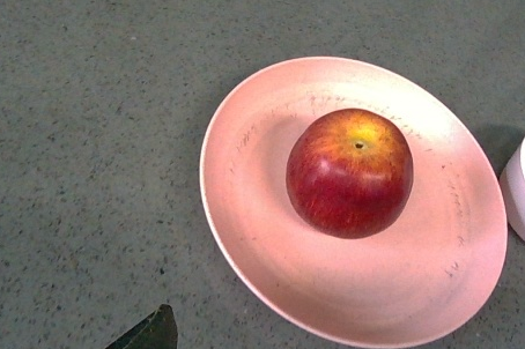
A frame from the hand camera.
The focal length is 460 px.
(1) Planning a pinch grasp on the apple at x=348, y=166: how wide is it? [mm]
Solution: 76 mm
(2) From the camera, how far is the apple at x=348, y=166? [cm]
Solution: The depth is 26.4 cm.
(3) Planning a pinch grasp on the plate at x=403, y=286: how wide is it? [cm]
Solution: 21.7 cm or so.
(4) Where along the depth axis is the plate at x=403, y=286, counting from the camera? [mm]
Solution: It's 317 mm away.
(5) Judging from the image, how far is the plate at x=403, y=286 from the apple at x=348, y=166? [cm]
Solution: Estimated: 10.0 cm.
